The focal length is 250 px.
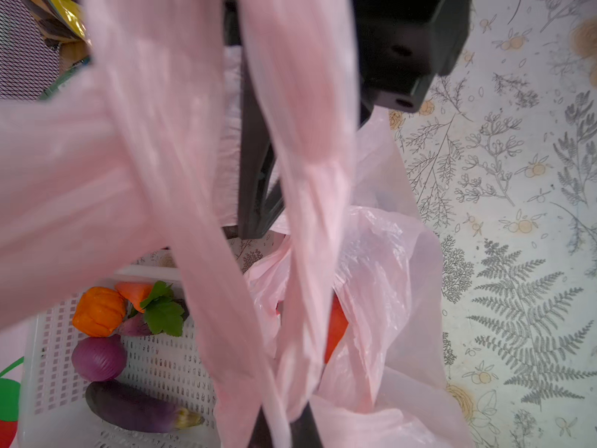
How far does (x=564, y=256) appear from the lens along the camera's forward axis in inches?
10.44

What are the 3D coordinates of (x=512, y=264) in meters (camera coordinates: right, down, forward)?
(0.227, 0.041, 0.276)

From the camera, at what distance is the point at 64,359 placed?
368 mm

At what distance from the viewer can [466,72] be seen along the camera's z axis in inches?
12.40

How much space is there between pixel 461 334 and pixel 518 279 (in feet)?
0.261

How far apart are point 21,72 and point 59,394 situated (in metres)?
0.461

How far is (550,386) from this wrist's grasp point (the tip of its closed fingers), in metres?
0.316

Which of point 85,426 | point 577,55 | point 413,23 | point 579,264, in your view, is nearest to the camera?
point 413,23

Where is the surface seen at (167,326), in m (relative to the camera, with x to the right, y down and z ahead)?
(-0.175, 0.127, 0.320)

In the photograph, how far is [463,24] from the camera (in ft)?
0.271

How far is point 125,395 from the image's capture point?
361 mm

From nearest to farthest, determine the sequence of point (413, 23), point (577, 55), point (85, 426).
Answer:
point (413, 23) → point (577, 55) → point (85, 426)

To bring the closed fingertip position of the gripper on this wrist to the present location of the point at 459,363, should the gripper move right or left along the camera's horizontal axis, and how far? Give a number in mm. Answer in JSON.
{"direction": "right", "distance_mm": 181}

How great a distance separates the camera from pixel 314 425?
6.4 cm

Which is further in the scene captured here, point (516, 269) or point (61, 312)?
point (61, 312)

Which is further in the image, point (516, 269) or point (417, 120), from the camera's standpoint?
point (417, 120)

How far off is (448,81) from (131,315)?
549mm

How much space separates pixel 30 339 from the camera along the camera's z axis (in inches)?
13.55

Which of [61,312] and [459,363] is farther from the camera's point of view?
[61,312]

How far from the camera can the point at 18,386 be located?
334 millimetres

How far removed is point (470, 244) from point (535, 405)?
0.516ft

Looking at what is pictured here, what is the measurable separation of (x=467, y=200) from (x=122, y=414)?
1.766 ft

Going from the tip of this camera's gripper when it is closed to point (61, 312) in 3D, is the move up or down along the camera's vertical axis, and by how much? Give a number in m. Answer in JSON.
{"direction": "down", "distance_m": 0.075}

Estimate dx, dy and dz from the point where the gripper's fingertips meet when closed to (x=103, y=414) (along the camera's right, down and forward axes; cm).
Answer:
(-28.9, 21.4, 25.9)

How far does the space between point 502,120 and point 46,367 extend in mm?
686

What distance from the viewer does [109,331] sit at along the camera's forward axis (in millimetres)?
371

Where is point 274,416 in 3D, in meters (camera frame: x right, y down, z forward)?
(-0.007, 0.049, 0.066)
